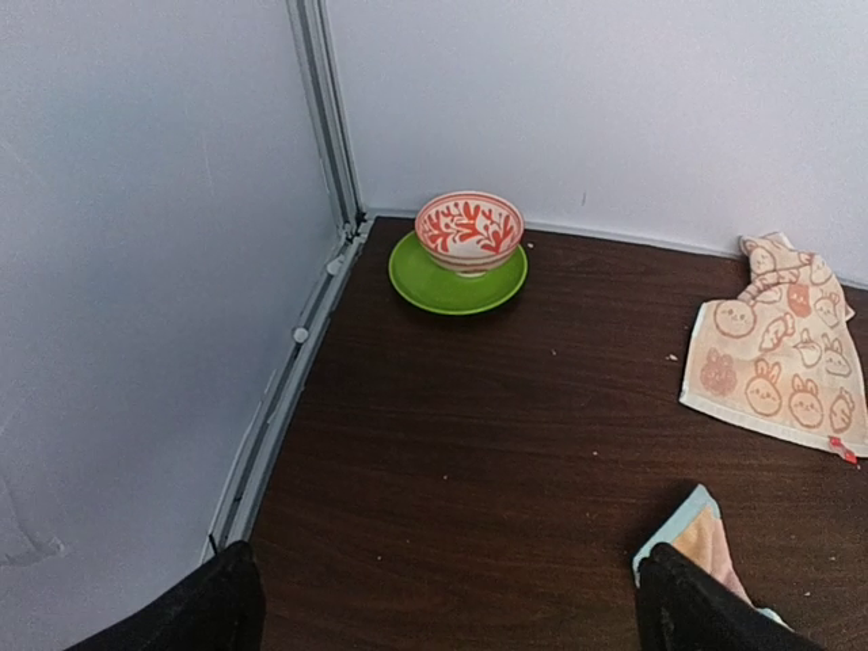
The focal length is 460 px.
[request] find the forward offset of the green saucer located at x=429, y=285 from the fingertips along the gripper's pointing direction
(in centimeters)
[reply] About 40.3 centimeters
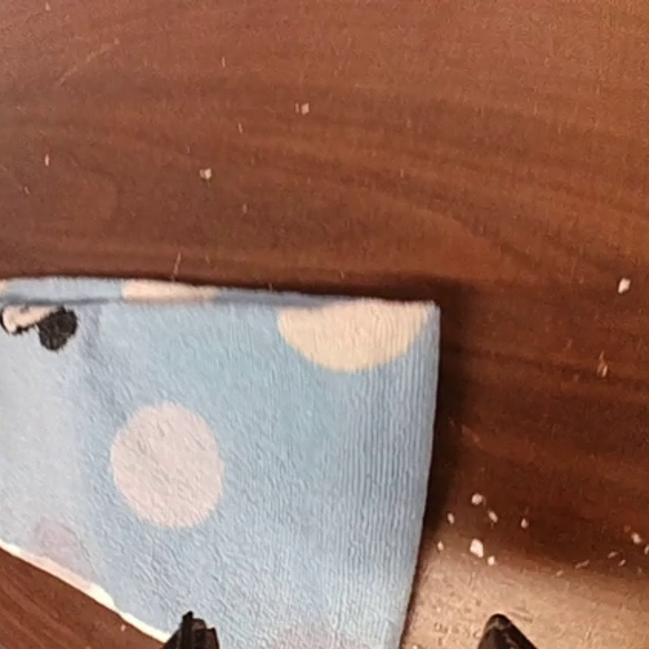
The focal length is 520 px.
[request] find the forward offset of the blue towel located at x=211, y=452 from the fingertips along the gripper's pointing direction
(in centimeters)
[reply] About 8.0 centimeters
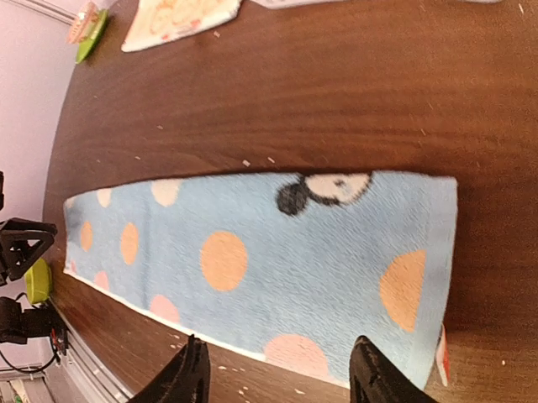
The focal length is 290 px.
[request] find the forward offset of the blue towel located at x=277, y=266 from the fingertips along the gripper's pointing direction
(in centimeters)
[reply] About 7.9 centimeters
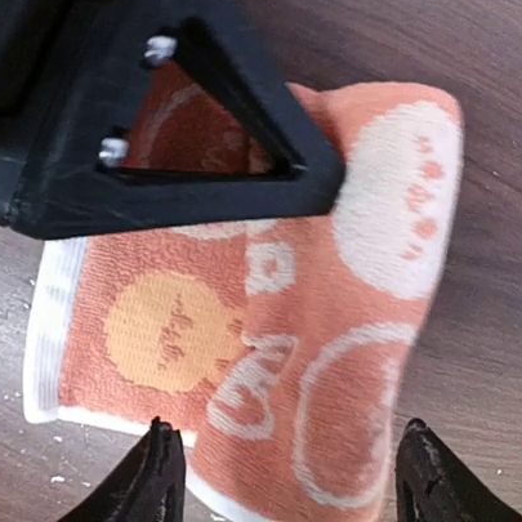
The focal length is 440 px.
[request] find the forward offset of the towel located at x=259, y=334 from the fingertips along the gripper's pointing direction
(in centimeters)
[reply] About 4.0 centimeters
